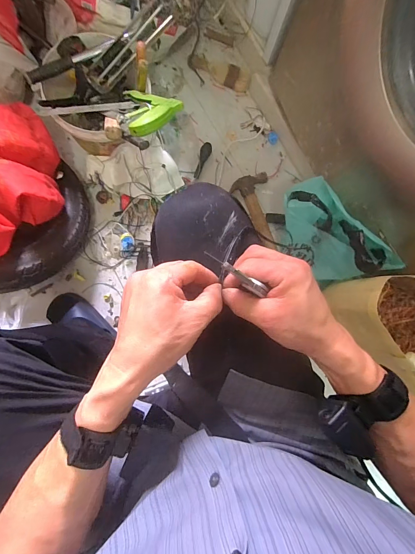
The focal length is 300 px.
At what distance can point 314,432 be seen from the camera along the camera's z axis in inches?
13.94

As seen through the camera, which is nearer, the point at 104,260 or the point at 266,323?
the point at 266,323

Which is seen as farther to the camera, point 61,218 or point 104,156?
point 104,156

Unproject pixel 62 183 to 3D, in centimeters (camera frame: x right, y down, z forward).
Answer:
(-34.0, -22.0, 69.6)

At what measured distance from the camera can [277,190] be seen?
0.83 metres

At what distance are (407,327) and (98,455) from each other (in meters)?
0.65

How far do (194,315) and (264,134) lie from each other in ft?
2.40

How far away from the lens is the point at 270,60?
75.1 cm

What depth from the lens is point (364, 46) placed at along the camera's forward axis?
0.45 metres

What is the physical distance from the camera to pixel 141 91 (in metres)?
0.64

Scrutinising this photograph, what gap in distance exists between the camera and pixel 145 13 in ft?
2.06

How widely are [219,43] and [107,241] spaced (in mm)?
642

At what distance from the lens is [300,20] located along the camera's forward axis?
0.57 metres

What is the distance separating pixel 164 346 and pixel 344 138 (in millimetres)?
557

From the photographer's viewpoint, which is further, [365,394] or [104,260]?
[104,260]

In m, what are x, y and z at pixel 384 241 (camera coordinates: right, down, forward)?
(0.374, -0.075, 0.627)

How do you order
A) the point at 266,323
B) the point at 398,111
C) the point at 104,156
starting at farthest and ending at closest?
the point at 104,156, the point at 398,111, the point at 266,323

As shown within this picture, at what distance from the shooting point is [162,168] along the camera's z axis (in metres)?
0.74

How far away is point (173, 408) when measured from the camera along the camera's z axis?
1.347ft

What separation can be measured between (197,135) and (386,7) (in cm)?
49.6

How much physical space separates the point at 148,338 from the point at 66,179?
0.60 meters

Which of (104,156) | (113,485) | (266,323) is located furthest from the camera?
(104,156)

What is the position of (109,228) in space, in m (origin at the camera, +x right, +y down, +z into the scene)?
(-0.256, -0.125, 0.769)
